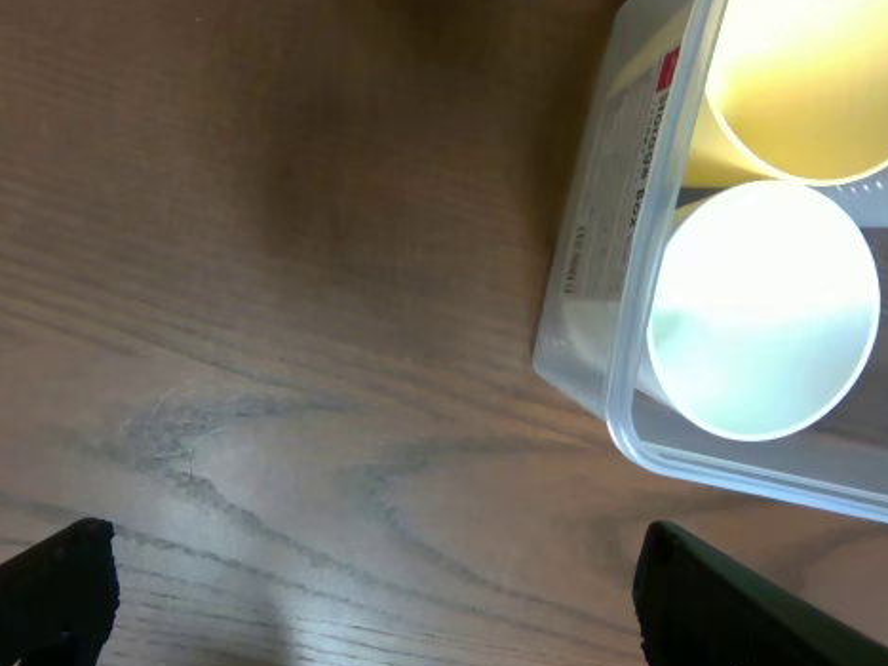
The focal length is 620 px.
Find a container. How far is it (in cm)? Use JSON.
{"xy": [877, 465], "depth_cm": 29.4}
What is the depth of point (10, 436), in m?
0.250
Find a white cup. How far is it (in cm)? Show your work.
Location: (763, 332)
Endpoints: (740, 440), (792, 183)
Size in the image = √((792 - 740)² + (440 - 183)²) = 262 px
True size ≈ 7.7 cm
Distance from the camera = focal length · true size / size in the image = 620 · 7.7 / 262 = 18.2 cm
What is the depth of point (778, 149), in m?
0.199
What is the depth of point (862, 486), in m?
0.294
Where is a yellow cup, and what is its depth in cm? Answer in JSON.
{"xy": [830, 67], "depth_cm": 20.1}
